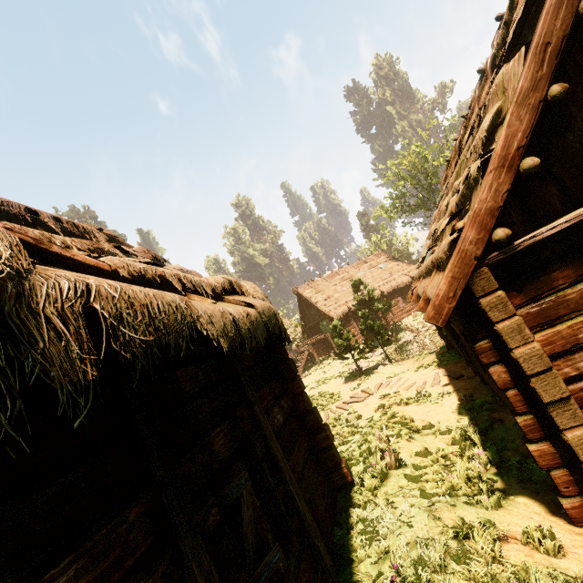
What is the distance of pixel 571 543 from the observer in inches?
133

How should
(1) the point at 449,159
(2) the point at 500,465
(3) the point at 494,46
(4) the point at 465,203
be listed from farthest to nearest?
(1) the point at 449,159, (3) the point at 494,46, (2) the point at 500,465, (4) the point at 465,203

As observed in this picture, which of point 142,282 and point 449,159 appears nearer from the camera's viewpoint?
point 142,282

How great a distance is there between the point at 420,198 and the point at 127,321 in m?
37.4

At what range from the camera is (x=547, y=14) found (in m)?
3.59

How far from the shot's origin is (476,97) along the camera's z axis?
8086mm

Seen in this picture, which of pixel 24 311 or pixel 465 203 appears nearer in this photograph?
pixel 24 311

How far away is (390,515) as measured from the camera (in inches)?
168

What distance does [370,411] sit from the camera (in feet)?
34.9

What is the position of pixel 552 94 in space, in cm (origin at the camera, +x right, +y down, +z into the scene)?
(321, -242, 358)

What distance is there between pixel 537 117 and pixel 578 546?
16.7ft

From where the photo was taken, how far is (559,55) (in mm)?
3557

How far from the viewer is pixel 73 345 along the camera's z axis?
1406mm

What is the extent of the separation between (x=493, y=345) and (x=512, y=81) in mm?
3690

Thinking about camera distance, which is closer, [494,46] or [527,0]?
[527,0]

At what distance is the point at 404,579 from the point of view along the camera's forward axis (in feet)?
10.5

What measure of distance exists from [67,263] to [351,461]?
7231 millimetres

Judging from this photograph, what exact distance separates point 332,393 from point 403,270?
2005 cm

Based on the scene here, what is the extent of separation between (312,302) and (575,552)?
84.0 feet

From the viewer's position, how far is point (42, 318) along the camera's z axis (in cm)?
134

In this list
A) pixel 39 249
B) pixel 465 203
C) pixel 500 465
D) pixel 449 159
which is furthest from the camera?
pixel 449 159

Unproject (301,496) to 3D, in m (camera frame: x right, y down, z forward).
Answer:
(0.14, 2.82, 4.00)

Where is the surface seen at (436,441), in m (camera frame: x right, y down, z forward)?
(3.67, 3.79, 7.37)
